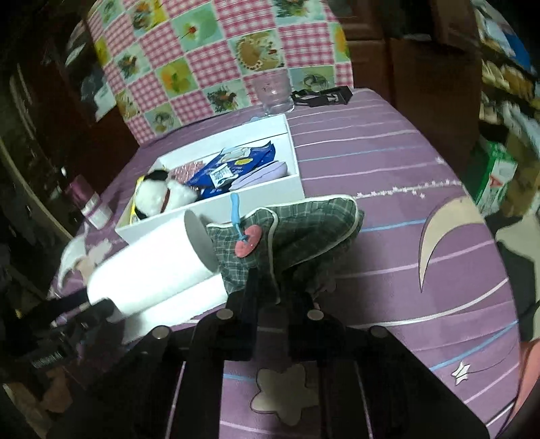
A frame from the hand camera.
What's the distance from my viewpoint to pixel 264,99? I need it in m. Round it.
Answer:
0.40 m
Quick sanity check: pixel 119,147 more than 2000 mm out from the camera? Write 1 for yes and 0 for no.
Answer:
0
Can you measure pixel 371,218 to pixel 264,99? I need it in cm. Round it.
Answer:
36 cm
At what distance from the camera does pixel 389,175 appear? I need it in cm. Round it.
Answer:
21 cm
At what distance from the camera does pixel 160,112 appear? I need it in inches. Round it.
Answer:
22 in
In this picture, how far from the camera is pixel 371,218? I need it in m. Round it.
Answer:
0.18 m
